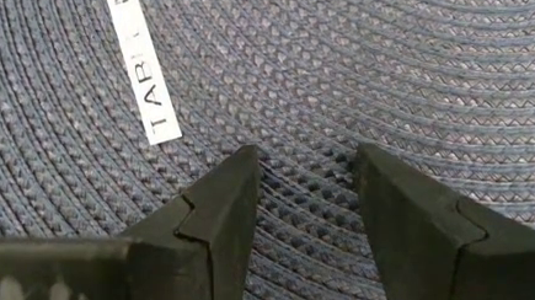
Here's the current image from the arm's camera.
Q: From the wrist cam's point of view, where is the thin white printed strip at [124, 7] relative to the gripper's aim, horizontally and vertically? Give it in inches. A rough figure will do. Don't use digits.
A: two inches left, then two inches up
